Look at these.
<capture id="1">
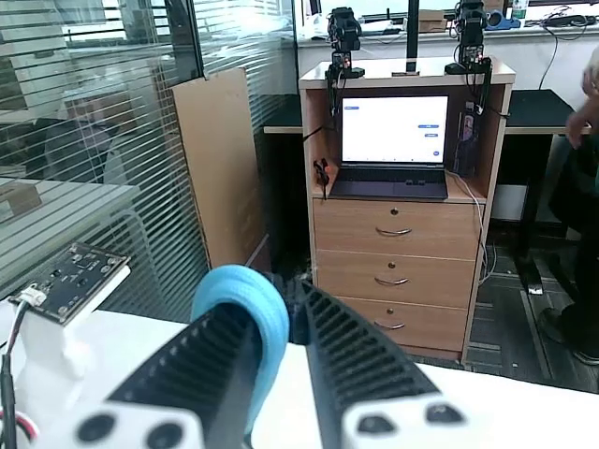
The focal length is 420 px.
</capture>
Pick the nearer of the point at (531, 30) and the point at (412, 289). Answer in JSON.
{"value": "point at (412, 289)"}
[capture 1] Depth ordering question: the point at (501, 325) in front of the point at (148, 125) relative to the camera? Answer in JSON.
{"value": false}
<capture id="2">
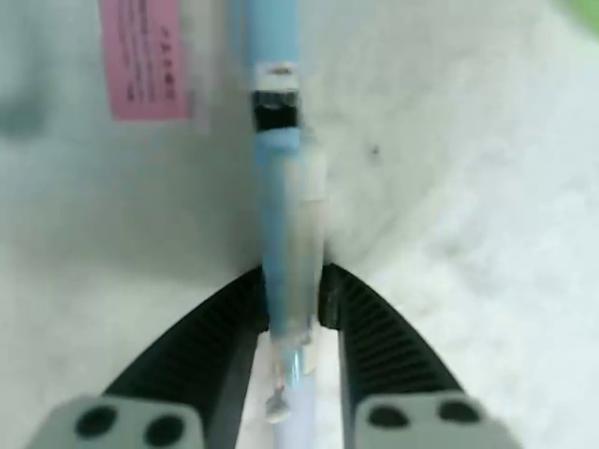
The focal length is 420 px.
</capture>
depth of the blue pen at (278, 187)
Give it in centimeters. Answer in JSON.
{"value_cm": 11}
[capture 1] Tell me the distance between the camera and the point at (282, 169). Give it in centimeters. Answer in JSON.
{"value_cm": 202}
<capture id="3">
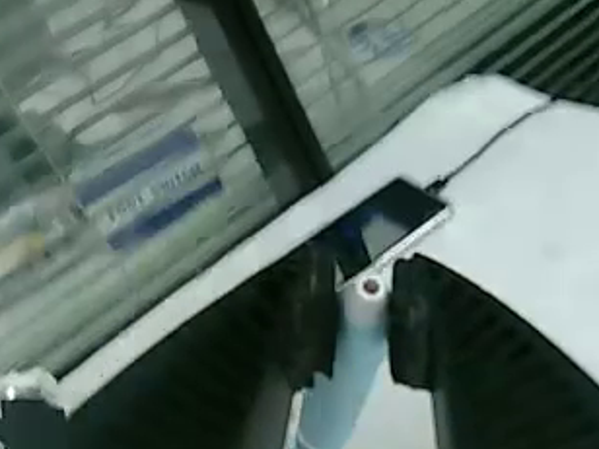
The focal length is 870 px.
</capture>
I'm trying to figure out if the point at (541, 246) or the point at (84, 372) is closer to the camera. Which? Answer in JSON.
{"value": "point at (541, 246)"}
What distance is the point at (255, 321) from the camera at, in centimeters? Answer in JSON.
{"value_cm": 12}
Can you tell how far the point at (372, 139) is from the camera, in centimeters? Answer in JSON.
{"value_cm": 85}
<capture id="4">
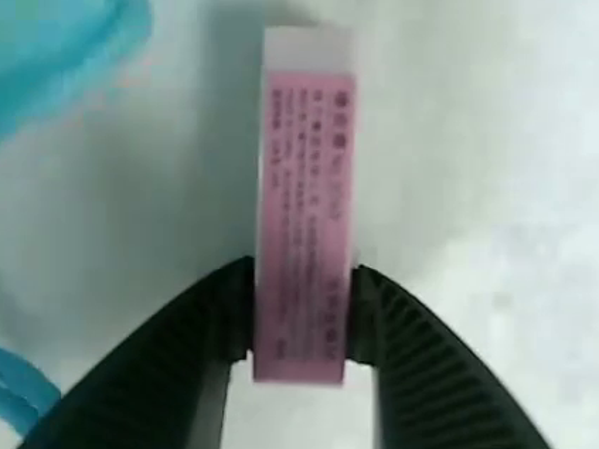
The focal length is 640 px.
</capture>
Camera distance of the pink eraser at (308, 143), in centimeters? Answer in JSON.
{"value_cm": 11}
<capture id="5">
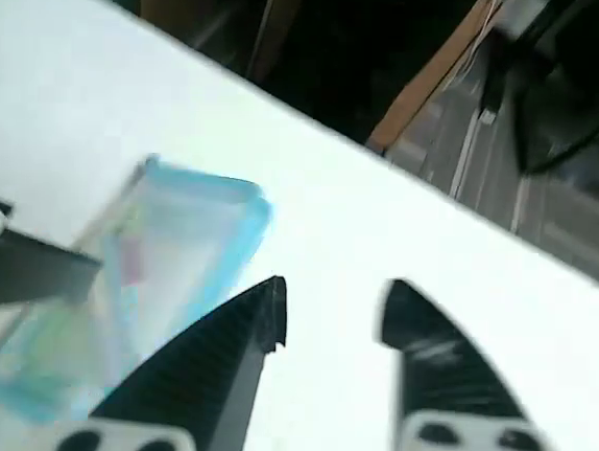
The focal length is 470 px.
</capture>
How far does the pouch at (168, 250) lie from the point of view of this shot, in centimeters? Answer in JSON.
{"value_cm": 40}
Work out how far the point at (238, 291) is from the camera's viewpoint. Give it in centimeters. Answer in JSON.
{"value_cm": 40}
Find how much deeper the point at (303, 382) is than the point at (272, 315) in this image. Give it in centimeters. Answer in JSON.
{"value_cm": 25}
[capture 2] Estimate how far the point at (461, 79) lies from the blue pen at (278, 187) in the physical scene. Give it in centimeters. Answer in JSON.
{"value_cm": 6}
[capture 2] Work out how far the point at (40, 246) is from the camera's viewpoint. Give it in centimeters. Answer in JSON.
{"value_cm": 14}
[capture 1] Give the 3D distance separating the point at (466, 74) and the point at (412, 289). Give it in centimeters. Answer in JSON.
{"value_cm": 74}
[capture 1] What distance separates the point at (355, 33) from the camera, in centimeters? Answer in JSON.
{"value_cm": 115}
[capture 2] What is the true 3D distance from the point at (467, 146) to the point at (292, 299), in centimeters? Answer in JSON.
{"value_cm": 7}
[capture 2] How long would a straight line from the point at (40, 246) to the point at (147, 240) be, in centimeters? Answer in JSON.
{"value_cm": 3}
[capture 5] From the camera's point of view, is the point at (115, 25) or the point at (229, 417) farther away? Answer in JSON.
{"value": "point at (115, 25)"}
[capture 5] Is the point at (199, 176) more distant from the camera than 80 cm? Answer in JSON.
{"value": false}
